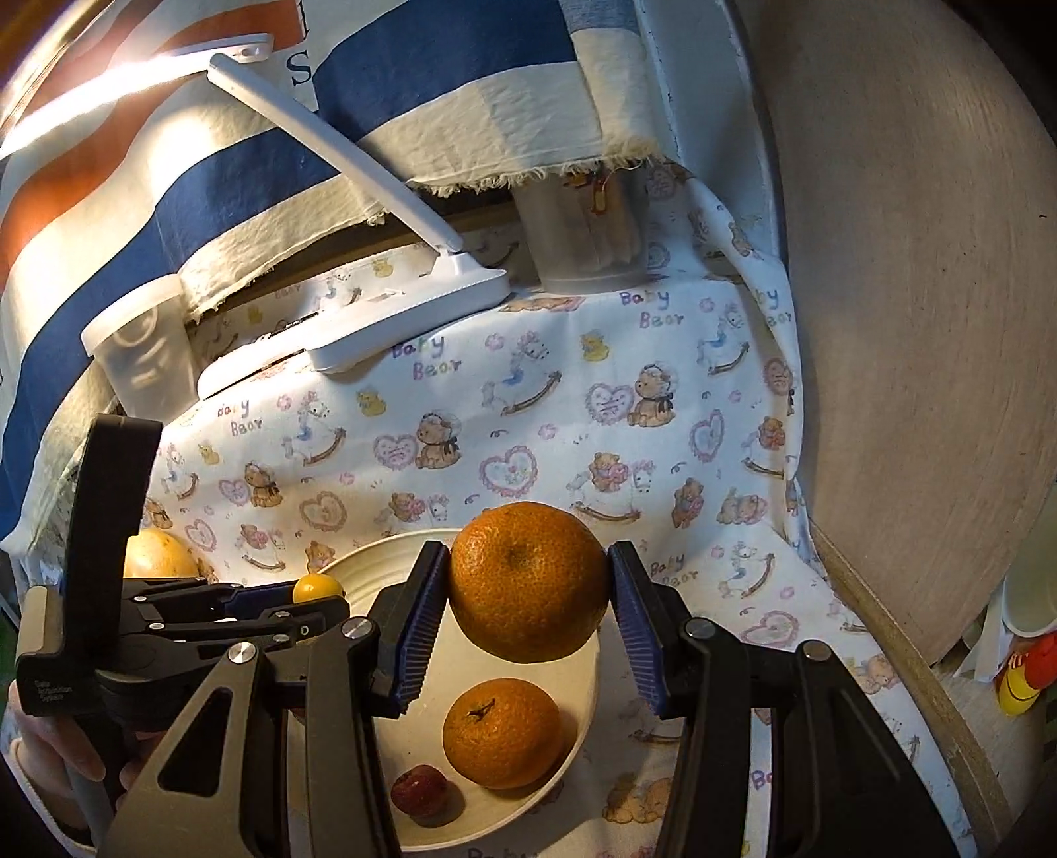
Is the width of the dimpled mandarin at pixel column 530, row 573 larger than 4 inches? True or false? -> false
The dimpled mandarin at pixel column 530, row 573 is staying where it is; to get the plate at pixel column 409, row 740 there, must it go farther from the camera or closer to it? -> closer
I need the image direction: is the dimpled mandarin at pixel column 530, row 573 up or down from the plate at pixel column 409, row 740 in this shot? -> up
